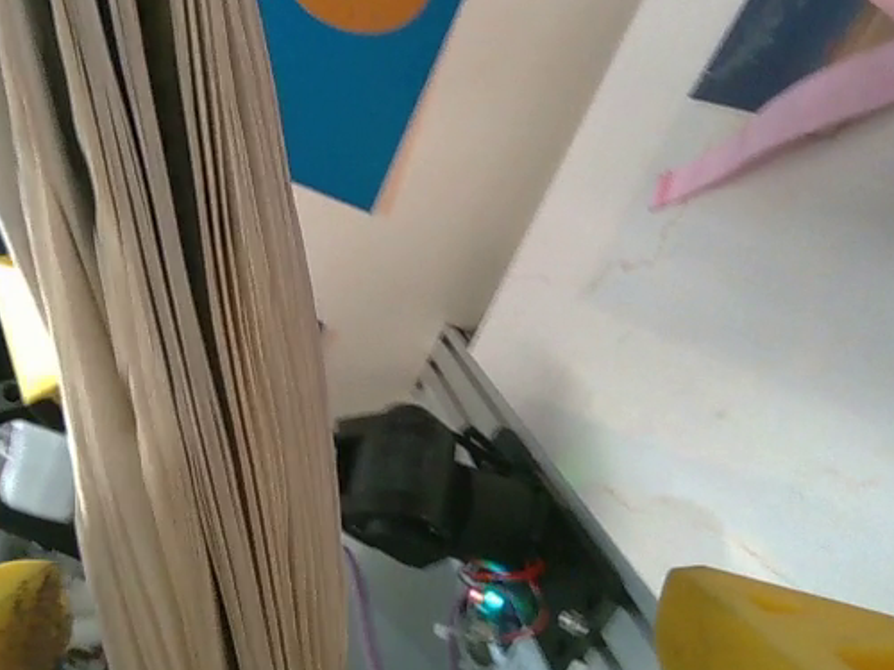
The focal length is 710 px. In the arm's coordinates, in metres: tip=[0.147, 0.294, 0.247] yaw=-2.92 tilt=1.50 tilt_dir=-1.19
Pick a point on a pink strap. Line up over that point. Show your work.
Pink strap: at (885, 77)
Where the gripper would land: (362, 597)
Gap right in the image ≈ 0.094 m
Gap up in the image ≈ 0.283 m
Image right, in the arm's axes = (cos(yaw), sin(yaw)) = (cos(-2.92), sin(-2.92)) = (-0.976, -0.220)
Image up, in the arm's axes = (-sin(yaw), cos(yaw)) = (0.220, -0.976)
Move = gap right · image right + gap up · image up = 0.094 · (-0.976, -0.220) + 0.283 · (0.220, -0.976) = (-0.029, -0.297) m
New position = tip + move = (0.147, 0.294) + (-0.029, -0.297) = (0.118, -0.003) m
Distance to move = √((-0.029)² + (-0.297)²) = 0.298 m
Lined up already (within 0.02 m)? 0.298 ≥ 0.02, so no
